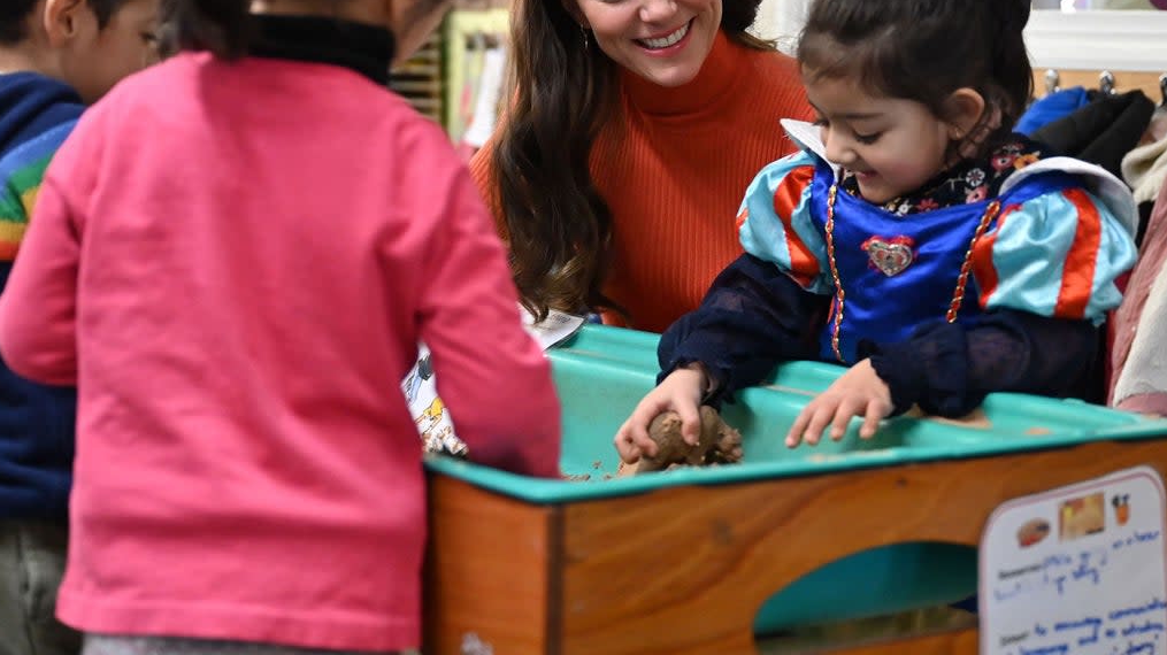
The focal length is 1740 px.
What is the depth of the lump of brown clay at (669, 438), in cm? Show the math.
Edge pixels: (619, 466), (744, 452)
Actual size: about 10.6 cm
Apparent size = sqrt((744 - 619)^2 + (466 - 452)^2) = 126 px
Depth = focal length * actual size / apparent size = 1740 * 10.6 / 126 = 146.4 cm
